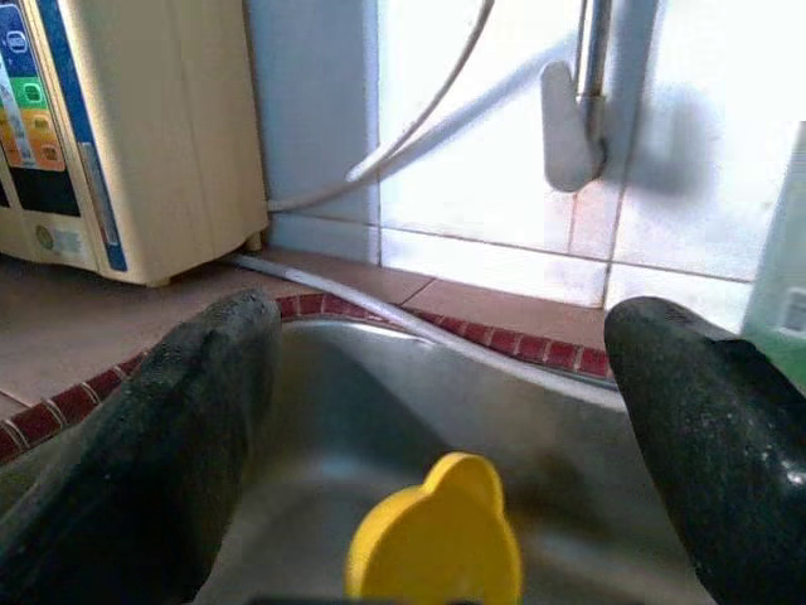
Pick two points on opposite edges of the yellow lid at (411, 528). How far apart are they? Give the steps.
Actual size: about 9.2 cm
Endpoints: (358, 528), (511, 528)
Apparent size = 511 - 358 = 153 px
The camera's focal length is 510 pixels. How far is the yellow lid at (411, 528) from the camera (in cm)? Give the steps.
Distance = focal length * actual size / apparent size = 510 * 9.2 / 153 = 30.7 cm
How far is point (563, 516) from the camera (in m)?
0.332
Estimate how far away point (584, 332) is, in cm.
33.5
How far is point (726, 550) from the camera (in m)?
0.066
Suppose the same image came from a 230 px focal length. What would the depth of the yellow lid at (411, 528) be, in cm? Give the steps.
Distance = focal length * actual size / apparent size = 230 * 9.2 / 153 = 13.8 cm
